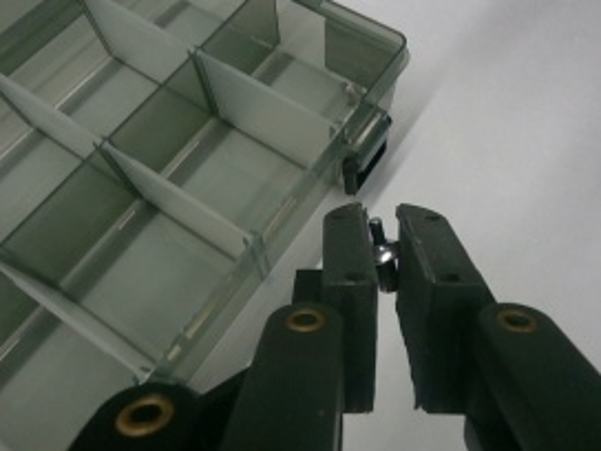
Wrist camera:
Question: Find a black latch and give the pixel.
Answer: (x=361, y=169)

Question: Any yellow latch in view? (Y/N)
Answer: N.

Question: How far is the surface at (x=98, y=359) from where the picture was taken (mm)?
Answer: About 178 millimetres.

